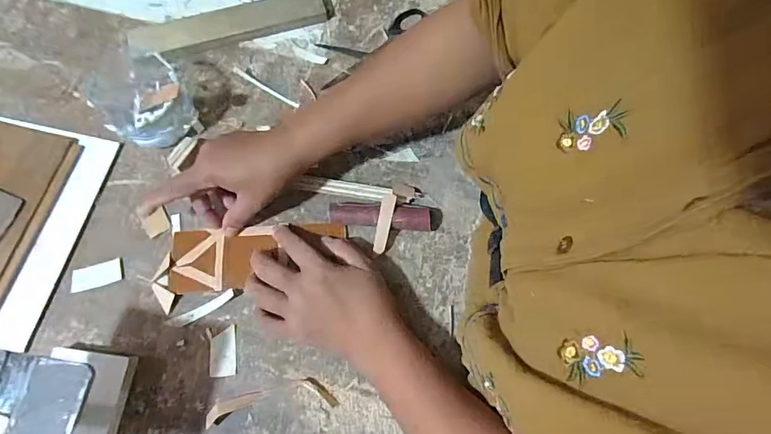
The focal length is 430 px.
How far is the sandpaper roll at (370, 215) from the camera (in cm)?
43.5
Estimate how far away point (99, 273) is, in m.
0.42
